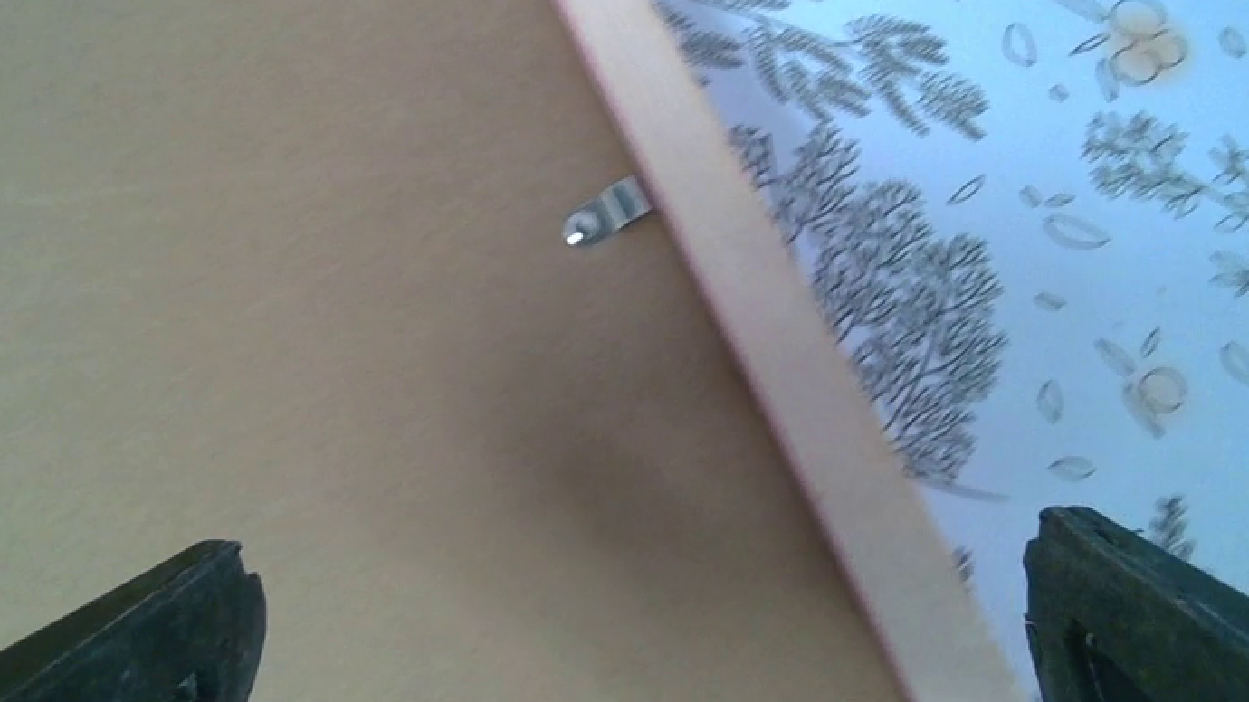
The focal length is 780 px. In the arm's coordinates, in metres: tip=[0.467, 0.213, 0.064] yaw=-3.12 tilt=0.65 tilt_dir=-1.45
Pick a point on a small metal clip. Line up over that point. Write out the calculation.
Small metal clip: at (619, 207)
Spot straight below the gripper: (630, 549)
Error right in the image ≈ -0.001 m
Error up in the image ≈ 0.061 m
Image right, in the arm's axes = (cos(yaw), sin(yaw)) = (cos(-3.12), sin(-3.12)) = (-1.000, -0.022)
Image up, in the arm's axes = (-sin(yaw), cos(yaw)) = (0.022, -1.000)
Move = error right × image right + error up × image up = -0.001 × (-1.000, -0.022) + 0.061 × (0.022, -1.000) = (0.002, -0.061) m
Target = tip + move = (0.467, 0.213) + (0.002, -0.061) = (0.469, 0.152) m
Length of the move = √(0.002² + (-0.061)²) = 0.061 m
Lined up before moving (within 0.02 m)? 0.061 ≥ 0.02, so no
